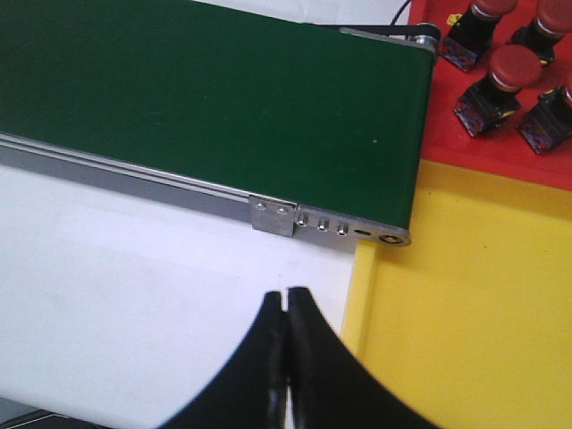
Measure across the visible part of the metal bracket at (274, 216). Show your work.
Actual span: about 3.3 cm
Opposite edges: (250, 211), (293, 220)
Apparent span = sqrt((293 - 250)^2 + (220 - 211)^2) = 44 px
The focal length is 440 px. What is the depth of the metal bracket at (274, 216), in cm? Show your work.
Distance = focal length * actual span / apparent span = 440 * 3.3 / 44 = 33.0 cm
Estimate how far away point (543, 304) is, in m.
0.34
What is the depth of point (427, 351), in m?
0.33
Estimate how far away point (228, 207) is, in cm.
36.4
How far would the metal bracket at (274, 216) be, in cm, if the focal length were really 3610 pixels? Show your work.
Distance = focal length * actual span / apparent span = 3610 * 3.3 / 44 = 270.8 cm
